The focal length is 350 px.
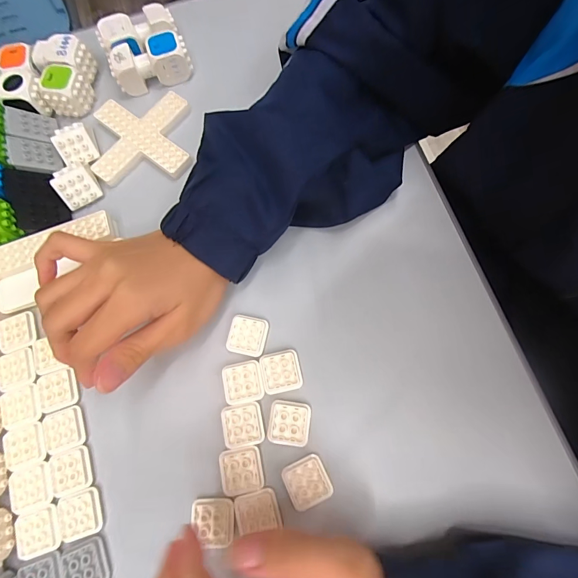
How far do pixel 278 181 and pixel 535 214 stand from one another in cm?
17.7

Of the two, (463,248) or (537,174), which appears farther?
(463,248)

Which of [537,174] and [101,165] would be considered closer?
[537,174]

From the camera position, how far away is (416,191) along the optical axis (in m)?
0.294

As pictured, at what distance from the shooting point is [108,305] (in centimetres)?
19.8

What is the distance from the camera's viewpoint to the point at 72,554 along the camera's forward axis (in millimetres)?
226

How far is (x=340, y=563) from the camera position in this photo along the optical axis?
0.159 m

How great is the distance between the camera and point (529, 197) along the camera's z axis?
0.780 feet

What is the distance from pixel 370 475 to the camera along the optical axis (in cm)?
23.3

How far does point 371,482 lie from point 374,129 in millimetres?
257

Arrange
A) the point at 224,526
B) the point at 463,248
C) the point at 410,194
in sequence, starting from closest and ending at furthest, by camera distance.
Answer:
the point at 224,526 < the point at 463,248 < the point at 410,194

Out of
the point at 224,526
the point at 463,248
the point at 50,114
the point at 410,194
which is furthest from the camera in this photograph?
the point at 50,114

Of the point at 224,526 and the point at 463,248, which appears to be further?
the point at 463,248

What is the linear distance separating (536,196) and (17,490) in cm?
40.2

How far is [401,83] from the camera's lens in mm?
261

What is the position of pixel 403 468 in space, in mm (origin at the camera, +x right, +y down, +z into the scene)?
(76, 119, 233)

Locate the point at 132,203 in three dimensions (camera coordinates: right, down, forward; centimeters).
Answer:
(-13.6, -7.4, 30.3)

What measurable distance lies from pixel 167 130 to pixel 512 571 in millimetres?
393

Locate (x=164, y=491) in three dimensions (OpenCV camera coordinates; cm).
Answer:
(-8.5, 13.9, 24.0)

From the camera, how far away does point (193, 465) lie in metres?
0.243

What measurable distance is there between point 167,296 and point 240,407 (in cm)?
9.3

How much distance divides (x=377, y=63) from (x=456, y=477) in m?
0.290

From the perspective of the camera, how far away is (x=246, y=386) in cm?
24.8
